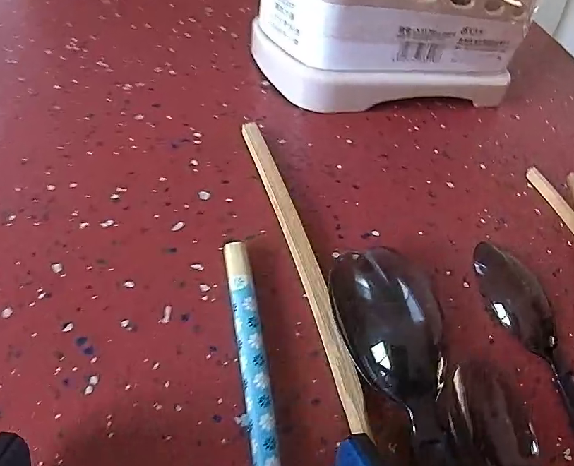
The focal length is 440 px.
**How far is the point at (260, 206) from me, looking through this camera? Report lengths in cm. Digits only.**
14.6

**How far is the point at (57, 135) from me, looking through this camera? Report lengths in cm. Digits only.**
15.9

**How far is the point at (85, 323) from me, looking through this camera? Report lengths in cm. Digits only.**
11.1

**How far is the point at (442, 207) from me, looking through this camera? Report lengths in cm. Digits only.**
16.0

